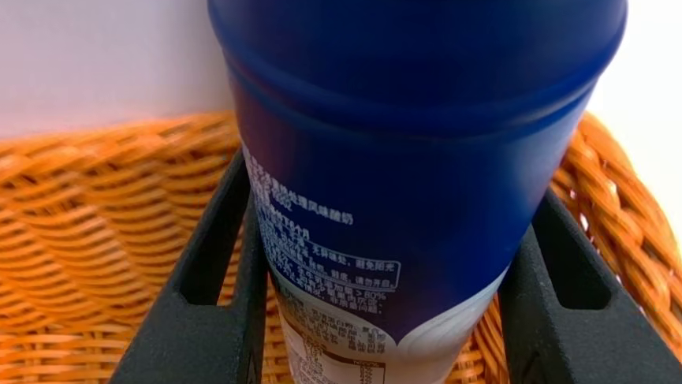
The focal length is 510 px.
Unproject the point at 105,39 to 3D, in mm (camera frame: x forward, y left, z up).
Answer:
(127, 60, 39)

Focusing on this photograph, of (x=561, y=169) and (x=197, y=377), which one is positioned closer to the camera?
(x=197, y=377)

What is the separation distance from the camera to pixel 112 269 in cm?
18.3

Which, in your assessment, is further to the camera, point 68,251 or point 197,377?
point 68,251

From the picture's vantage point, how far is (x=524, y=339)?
0.289 feet

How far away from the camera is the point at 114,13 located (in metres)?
0.120

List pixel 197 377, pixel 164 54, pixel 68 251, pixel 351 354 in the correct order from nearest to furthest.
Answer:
pixel 197 377 < pixel 351 354 < pixel 164 54 < pixel 68 251

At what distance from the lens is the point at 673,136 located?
8.52 inches

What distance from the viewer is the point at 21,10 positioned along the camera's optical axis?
11.6cm

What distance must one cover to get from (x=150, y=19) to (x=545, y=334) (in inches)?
4.35

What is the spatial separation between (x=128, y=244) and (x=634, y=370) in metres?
0.155

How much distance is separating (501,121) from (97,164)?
13.1 centimetres

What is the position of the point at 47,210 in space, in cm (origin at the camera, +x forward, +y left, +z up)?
(16.0, 9.3, -0.6)

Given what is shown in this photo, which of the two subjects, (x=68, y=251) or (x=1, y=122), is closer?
(x=1, y=122)

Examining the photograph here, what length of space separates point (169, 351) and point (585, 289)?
0.223ft

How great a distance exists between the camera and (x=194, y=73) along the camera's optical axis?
0.143 m

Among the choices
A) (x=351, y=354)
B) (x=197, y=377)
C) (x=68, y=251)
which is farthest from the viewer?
(x=68, y=251)

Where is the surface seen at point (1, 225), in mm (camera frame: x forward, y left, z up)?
(164, 110, -11)

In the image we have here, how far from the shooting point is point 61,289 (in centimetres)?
18.9

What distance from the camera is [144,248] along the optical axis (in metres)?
0.178

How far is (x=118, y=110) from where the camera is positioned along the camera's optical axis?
0.500 feet

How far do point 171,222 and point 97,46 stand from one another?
6.4 centimetres

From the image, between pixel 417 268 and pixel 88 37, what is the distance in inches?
4.12
